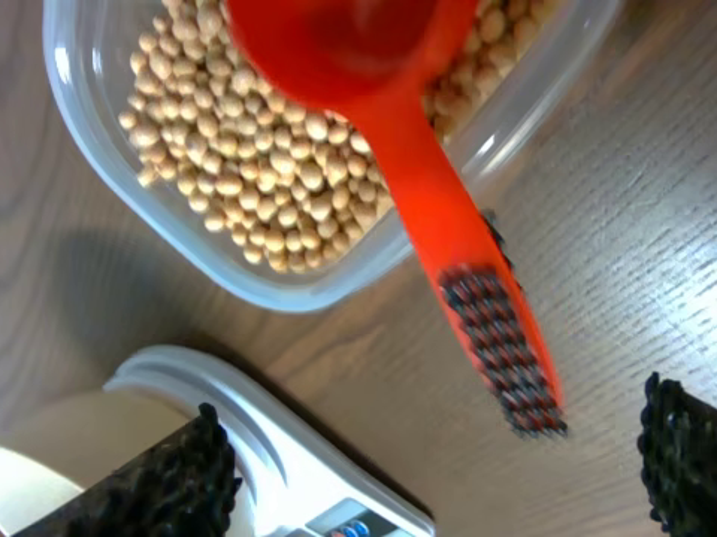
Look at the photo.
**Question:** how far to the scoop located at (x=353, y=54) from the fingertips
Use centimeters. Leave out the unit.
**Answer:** 9.3

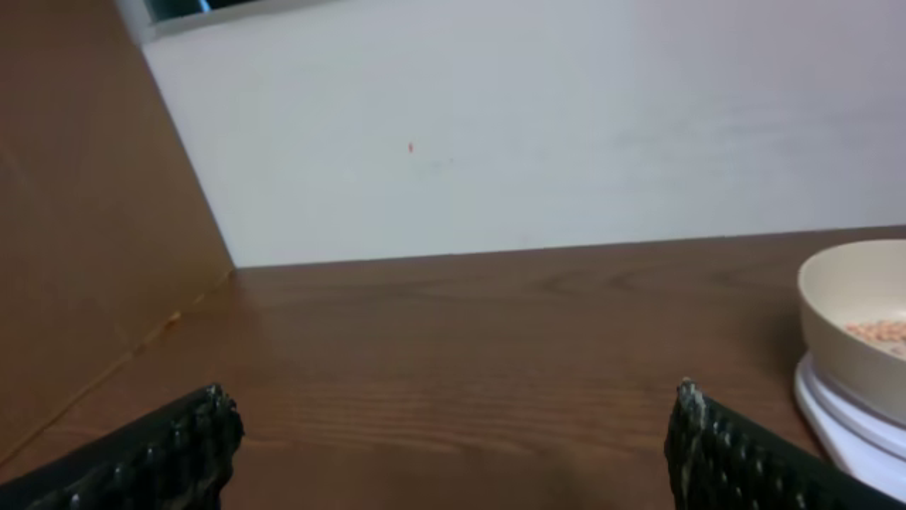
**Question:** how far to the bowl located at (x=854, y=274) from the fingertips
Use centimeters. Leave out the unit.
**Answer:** 41.6

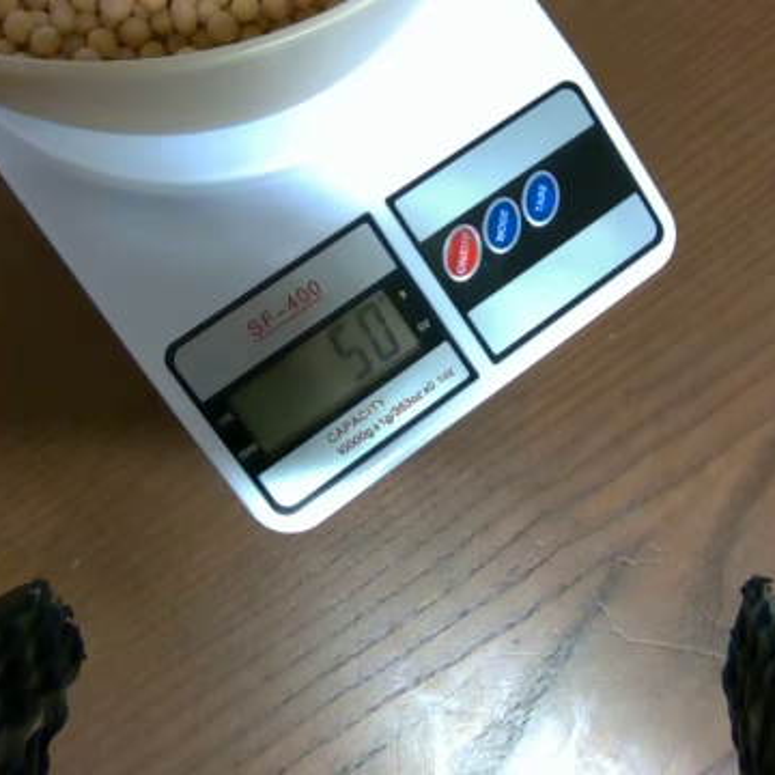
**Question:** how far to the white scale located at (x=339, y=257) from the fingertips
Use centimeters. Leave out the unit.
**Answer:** 12.1

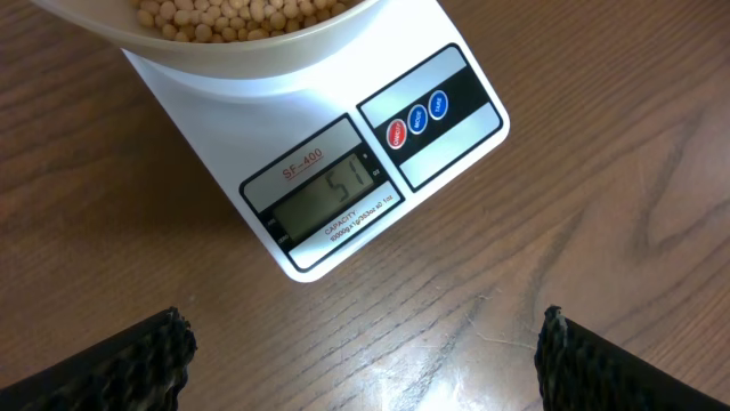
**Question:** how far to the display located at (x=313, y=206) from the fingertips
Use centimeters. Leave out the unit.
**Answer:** 10.5

